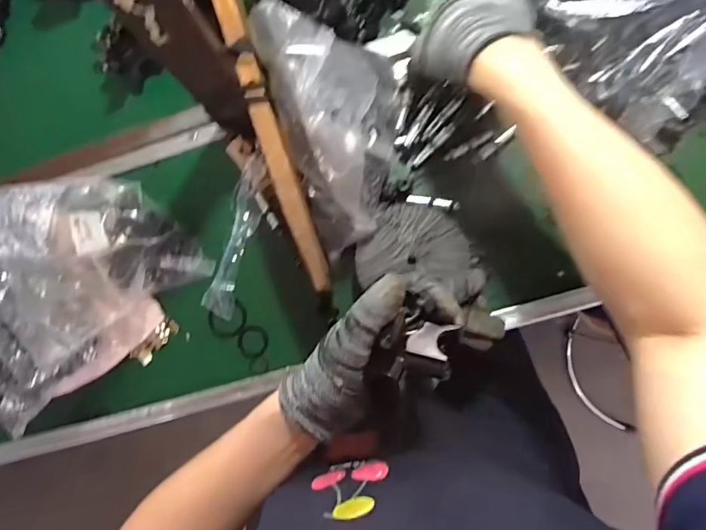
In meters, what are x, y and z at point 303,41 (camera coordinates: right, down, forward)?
(-0.040, -0.173, 0.360)

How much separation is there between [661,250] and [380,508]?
0.23m

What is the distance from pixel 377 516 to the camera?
0.27 metres

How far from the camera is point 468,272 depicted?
0.42 m

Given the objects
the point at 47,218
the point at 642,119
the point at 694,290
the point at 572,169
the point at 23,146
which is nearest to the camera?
the point at 694,290

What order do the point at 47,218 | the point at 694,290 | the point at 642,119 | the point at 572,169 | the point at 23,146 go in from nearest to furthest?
1. the point at 694,290
2. the point at 572,169
3. the point at 47,218
4. the point at 642,119
5. the point at 23,146

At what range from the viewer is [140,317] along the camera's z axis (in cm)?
44.6

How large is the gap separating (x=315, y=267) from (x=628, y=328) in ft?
0.72

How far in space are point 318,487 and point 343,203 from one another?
0.758 feet

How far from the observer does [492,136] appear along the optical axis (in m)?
0.45

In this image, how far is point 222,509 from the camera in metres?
0.32

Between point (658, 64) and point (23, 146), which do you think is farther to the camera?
point (23, 146)

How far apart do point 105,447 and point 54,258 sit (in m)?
0.79

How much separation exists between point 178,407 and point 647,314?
387 mm

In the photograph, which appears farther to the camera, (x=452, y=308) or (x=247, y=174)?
(x=247, y=174)

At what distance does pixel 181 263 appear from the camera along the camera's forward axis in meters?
0.44

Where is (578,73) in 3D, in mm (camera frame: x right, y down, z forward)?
(202, -174, 443)

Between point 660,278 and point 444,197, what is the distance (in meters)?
0.19

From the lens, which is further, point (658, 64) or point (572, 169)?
point (658, 64)

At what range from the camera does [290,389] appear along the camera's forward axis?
12.67 inches

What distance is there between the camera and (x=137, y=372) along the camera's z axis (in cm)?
45.4

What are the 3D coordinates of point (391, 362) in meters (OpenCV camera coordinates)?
(0.024, 0.062, 0.303)

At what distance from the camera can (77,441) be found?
1.384 feet
